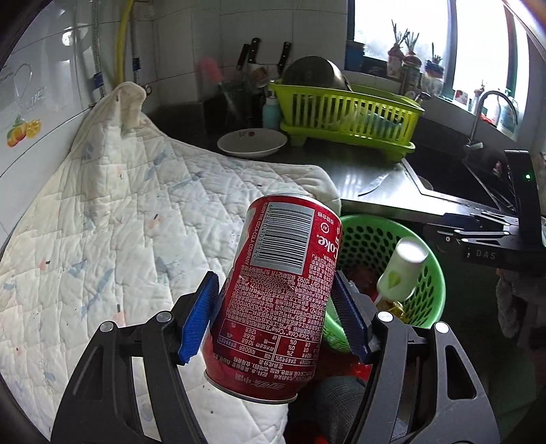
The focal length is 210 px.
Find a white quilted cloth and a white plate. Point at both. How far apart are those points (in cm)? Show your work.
White quilted cloth: at (139, 211), depth ~ 35.0 cm
White plate: at (253, 142), depth ~ 56.9 cm
Gap across the image ~ 28.8 cm
Depth gap = 56.9 - 35.0 = 21.9 cm
Total distance = sqrt(gap across the image**2 + depth gap**2) = sqrt(28.8**2 + 21.9**2) = 36.2 cm
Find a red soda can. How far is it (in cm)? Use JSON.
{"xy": [262, 341], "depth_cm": 7.6}
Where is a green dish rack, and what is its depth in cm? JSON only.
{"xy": [372, 118], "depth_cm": 46.0}
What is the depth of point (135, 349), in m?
0.057
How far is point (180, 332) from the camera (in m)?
0.067
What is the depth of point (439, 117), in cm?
61.3
